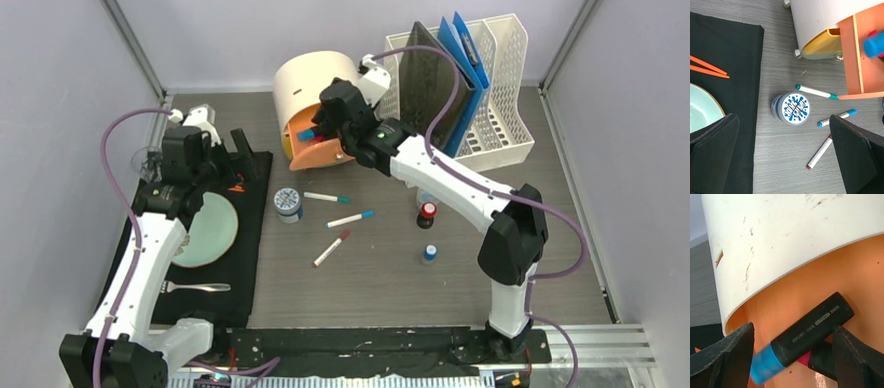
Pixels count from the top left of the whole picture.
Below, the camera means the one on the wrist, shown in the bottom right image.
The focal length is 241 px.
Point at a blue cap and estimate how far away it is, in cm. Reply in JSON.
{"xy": [767, 365], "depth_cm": 19.0}
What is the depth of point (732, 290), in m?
0.188
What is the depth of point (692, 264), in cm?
63.9
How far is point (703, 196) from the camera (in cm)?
24.9
